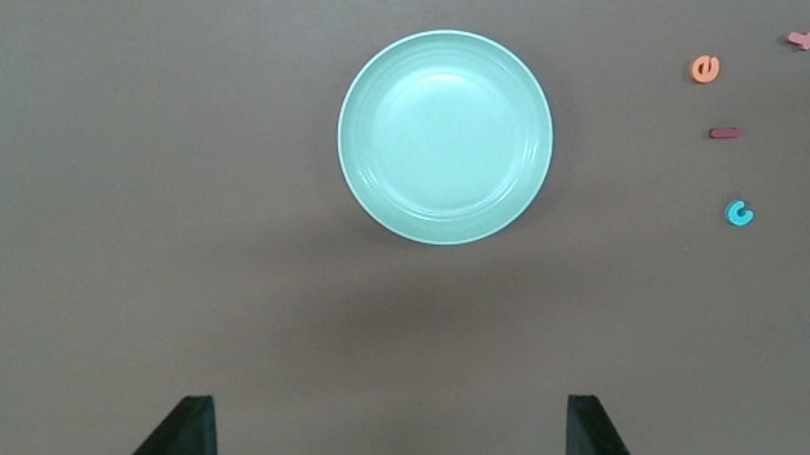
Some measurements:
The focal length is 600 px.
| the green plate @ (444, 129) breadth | 19.6 cm |
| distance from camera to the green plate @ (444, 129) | 56.5 cm |
